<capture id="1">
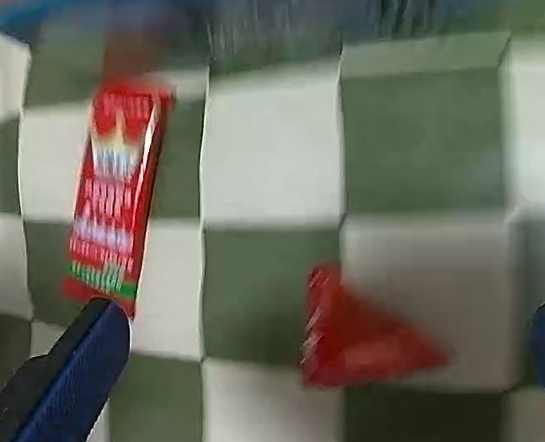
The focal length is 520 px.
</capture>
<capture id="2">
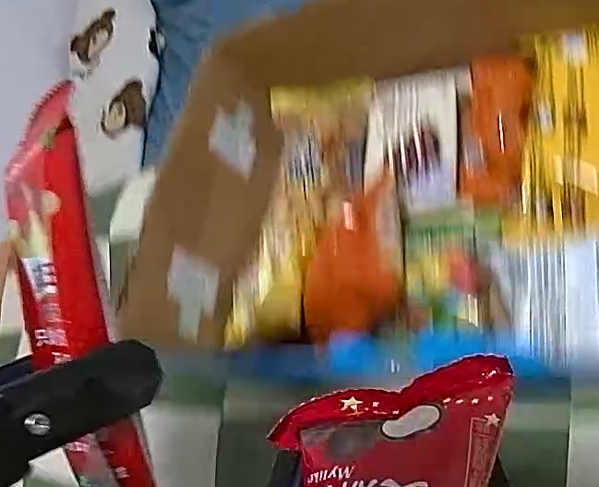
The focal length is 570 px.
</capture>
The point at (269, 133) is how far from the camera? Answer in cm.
It's about 44.5 cm away.

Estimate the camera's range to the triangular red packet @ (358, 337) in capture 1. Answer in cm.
Close to 21.4 cm.

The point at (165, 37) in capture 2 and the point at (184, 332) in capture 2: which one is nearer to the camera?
The point at (184, 332) in capture 2 is nearer the lens.

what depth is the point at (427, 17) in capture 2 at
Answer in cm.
The depth is 35.1 cm.

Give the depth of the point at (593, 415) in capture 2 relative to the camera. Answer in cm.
Depth: 24.4 cm.

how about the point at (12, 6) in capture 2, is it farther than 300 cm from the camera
Nope

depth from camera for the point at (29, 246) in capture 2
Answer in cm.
Roughly 17.1 cm.

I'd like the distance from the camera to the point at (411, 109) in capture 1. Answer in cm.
Maybe 22.3 cm.

